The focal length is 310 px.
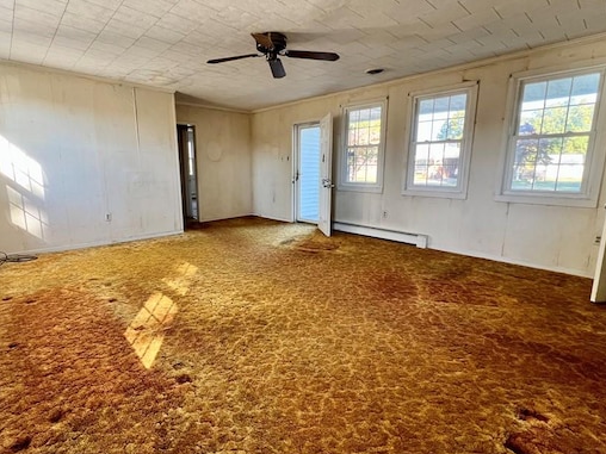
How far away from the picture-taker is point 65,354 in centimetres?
198

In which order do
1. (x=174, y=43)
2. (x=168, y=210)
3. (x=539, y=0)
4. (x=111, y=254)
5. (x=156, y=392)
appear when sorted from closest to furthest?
(x=156, y=392) → (x=539, y=0) → (x=174, y=43) → (x=111, y=254) → (x=168, y=210)

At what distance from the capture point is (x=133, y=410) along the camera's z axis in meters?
1.56

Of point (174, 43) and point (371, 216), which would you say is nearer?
point (174, 43)

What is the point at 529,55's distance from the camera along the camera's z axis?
360 cm

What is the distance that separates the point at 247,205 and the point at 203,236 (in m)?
2.24

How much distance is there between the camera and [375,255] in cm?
431

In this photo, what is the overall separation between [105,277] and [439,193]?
442 cm

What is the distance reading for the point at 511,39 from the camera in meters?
3.27

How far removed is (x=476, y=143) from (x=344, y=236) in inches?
93.6

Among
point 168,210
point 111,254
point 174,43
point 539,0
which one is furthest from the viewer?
point 168,210

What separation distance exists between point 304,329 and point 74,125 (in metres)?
4.35

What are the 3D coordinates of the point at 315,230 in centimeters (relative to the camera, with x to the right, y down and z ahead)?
(21, 6, 593)

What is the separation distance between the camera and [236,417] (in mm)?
1552

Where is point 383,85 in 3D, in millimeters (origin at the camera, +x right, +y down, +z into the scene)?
(1242, -2232, 4878)

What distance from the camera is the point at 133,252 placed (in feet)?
14.1

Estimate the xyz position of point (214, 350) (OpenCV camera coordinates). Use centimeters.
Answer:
(-61, 84, 208)

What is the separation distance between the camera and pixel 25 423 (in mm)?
1449

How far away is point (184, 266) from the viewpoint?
3.74 m

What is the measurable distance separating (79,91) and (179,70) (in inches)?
61.0

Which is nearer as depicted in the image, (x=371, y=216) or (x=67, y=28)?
(x=67, y=28)

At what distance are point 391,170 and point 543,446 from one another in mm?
3996

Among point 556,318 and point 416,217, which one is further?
point 416,217
